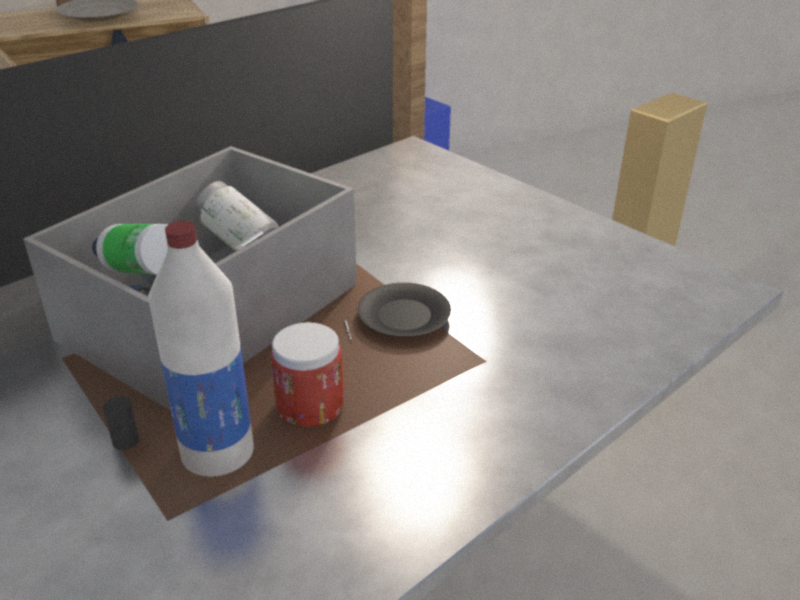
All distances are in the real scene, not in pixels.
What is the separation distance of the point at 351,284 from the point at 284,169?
0.209 meters

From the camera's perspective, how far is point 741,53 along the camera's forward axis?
170.52 inches

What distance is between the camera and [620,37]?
3.954 meters

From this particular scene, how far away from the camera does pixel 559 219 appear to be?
4.890 feet

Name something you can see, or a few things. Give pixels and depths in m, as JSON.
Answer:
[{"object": "plate", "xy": [404, 309], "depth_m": 1.241}]

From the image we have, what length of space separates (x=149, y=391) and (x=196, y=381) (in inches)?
8.67

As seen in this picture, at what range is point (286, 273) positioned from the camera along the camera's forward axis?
1148 millimetres

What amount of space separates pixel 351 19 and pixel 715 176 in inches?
100.96

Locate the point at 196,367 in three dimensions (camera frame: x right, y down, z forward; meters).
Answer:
(-0.218, 0.072, 0.868)

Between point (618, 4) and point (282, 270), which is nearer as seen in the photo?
point (282, 270)

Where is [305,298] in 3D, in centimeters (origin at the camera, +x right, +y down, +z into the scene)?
(-14.0, -0.2, 120.6)

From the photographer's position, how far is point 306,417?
1.016m

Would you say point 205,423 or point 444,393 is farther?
point 444,393

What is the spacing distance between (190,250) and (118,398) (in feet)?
0.878

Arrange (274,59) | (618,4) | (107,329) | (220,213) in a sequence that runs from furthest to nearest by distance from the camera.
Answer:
(618,4) > (274,59) > (220,213) > (107,329)

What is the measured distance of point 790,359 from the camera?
259.5 centimetres

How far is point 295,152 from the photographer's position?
1.702 meters

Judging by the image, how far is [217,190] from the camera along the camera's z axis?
48.44 inches
